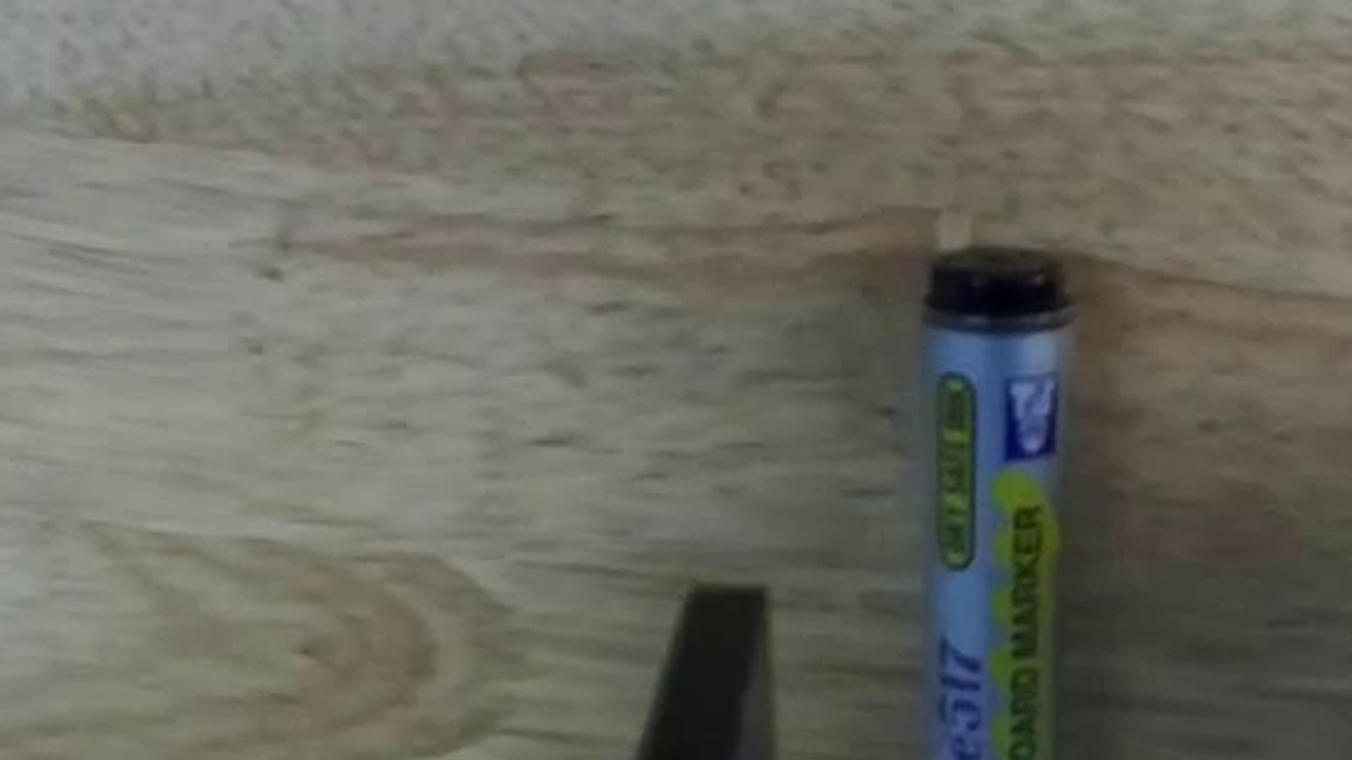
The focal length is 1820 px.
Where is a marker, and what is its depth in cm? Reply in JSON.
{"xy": [991, 308], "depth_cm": 21.3}
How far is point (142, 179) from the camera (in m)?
0.224
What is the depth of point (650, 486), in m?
0.236
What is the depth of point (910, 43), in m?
0.220
